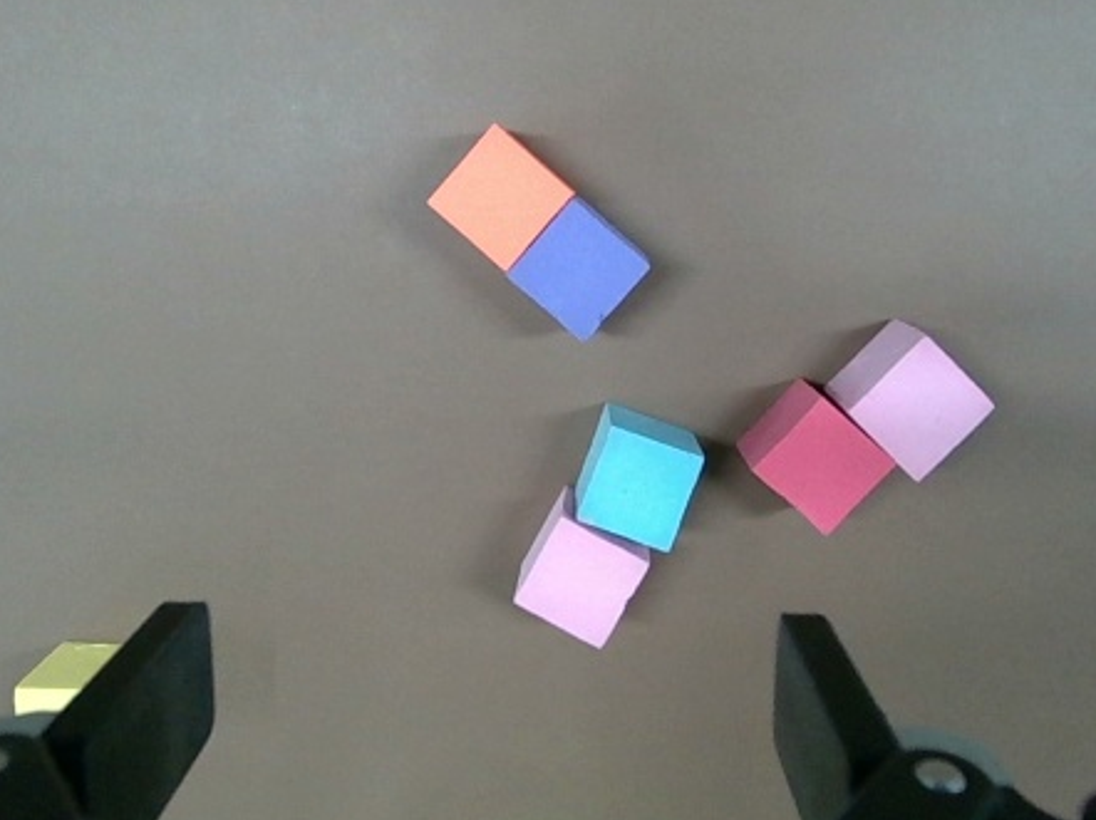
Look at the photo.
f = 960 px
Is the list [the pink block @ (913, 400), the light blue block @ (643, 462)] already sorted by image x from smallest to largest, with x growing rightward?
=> No.
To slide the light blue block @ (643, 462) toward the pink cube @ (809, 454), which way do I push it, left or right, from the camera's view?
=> Right.
